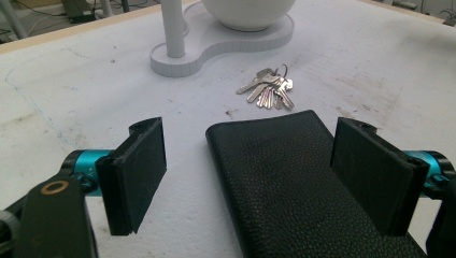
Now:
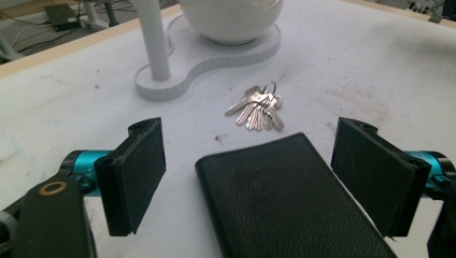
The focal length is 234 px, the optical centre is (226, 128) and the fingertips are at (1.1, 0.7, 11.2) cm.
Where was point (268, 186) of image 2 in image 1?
[277, 154]
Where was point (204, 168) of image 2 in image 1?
[215, 134]
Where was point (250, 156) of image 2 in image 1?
[260, 127]
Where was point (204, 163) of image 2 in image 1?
[215, 130]
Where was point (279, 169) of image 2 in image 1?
[287, 140]
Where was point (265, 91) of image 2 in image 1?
[277, 73]
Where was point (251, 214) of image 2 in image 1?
[259, 177]
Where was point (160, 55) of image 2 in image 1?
[177, 33]
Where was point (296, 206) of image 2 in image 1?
[303, 173]
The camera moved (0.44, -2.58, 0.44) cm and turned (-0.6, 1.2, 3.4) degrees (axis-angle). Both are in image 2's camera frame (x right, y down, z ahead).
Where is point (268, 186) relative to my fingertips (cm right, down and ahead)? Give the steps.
Same point in image 1: (277, 154)
Lens distortion: small
Corrected for the turn = (277, 154) rotated by (0.6, -1.2, -3.4) degrees = (273, 149)
Shift in y = 149 - 186 = -37 px
Pixels from centre = 149 - 128 = 21 px
Depth = (focal length × move down - pixels from centre × move ahead) / shift = (234 × (-2.58) - 21 × 0.44) / (-37) = (-603.72 - 9.24) / (-37) = -612.96 / (-37) = 16.6 cm
Right of the camera = (x - centre x) × depth / focal length = (268 - 226) × 16.6 / 234 = 3.0 cm
Down from the camera = (y - centre y) × depth / focal length = (186 - 128) × 16.6 / 234 = 4.1 cm
From the fingertips = (right, down, depth) - fingertips = (3.0, 4.1, 16.6) - (1.1, 0.7, 11.2) = (1.9, 3.4, 5.4) cm
Between the fingers? no
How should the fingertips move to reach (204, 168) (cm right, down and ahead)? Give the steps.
Same point in image 1: (215, 134)
Lens distortion: small
Corrected for the turn = (215, 134) rotated by (0.6, -1.2, -3.4) degrees = (210, 132)
Shift in y = 132 - 168 = -36 px
Pixels from centre = 132 - 128 = 4 px
Depth = (focal length × move down - pixels from centre × move ahead) / shift = (234 × (-2.58) - 4 × 0.44) / (-36) = (-603.72 - 1.76) / (-36) = -605.48 / (-36) = 16.8 cm
Right of the camera = (x - centre x) × depth / focal length = (204 - 226) × 16.8 / 234 = -1.6 cm
Down from the camera = (y - centre y) × depth / focal length = (168 - 128) × 16.8 / 234 = 2.9 cm
From the fingertips = (right, down, depth) - fingertips = (-1.6, 2.9, 16.8) - (1.1, 0.7, 11.2) = (-2.7, 2.2, 5.6) cm
Between the fingers? no
